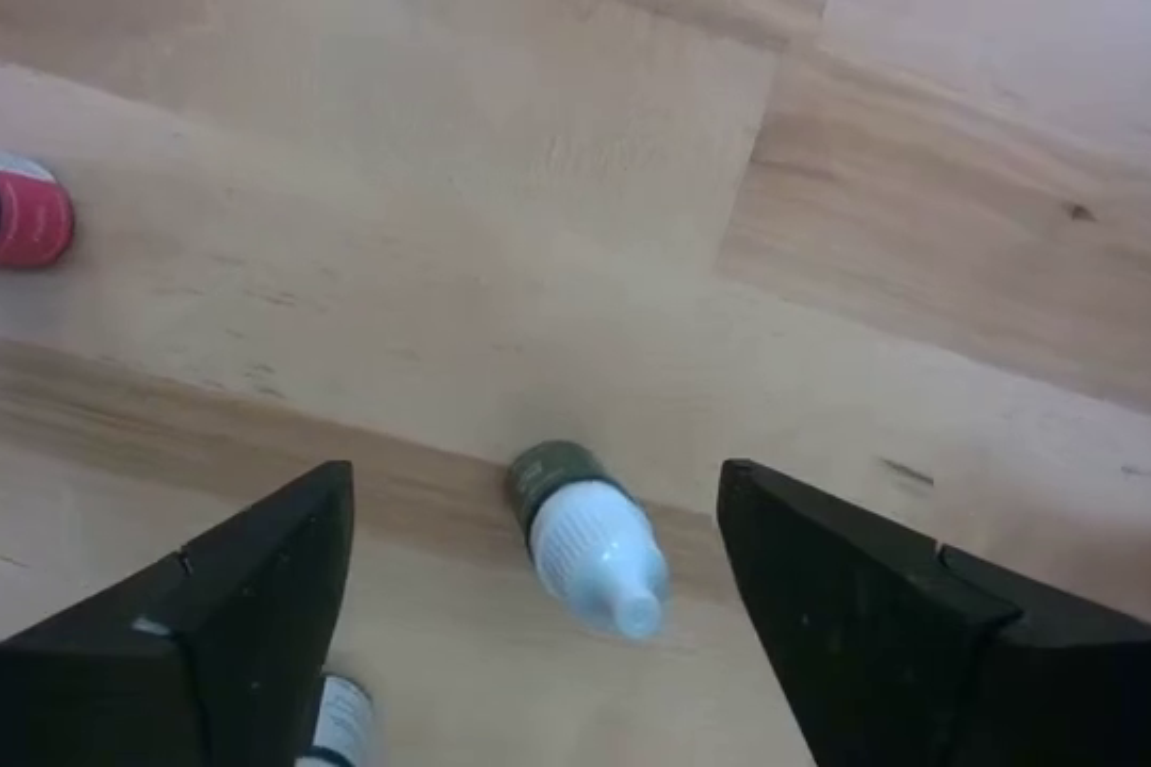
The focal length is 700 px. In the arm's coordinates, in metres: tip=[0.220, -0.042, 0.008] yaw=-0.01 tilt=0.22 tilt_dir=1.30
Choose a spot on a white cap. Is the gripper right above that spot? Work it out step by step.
White cap: pixel (597, 555)
Going straight down, the gripper lands at: (554, 502)
Offset right in the picture ≈ 0.003 m
Offset up in the picture ≈ -0.001 m
Picture right, in the arm's axes = (cos(yaw), sin(yaw)) = (cos(-0.01), sin(-0.01)) = (1.000, -0.010)
Picture up, in the arm's axes = (-sin(yaw), cos(yaw)) = (0.010, 1.000)
Move = offset right · picture right + offset up · picture up = 0.003 · (1.000, -0.010) + (-0.001) · (0.010, 1.000) = (0.003, -0.001) m
New position = tip + move = (0.220, -0.042) + (0.003, -0.001) = (0.223, -0.043) m
Length of the move = √(0.003² + (-0.001)²) = 0.003 m
Lined up (within 0.02 m)? 0.003 < 0.02, so yes
